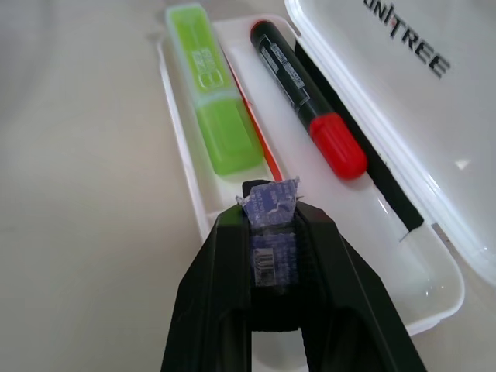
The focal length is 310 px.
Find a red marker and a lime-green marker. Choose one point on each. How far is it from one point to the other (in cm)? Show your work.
Red marker: at (329, 133), depth: about 15.3 cm
Lime-green marker: at (229, 137), depth: about 14.8 cm
Difference in the image plane: about 5.0 cm
Depth difference = 15.3 - 14.8 = 0.5 cm
Distance = sqrt(difference in the image plane^2 + depth difference^2) = sqrt(5.0^2 + 0.5^2) = 5.0 cm
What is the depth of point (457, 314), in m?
0.114
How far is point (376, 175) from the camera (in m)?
0.148
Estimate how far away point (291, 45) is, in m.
0.201
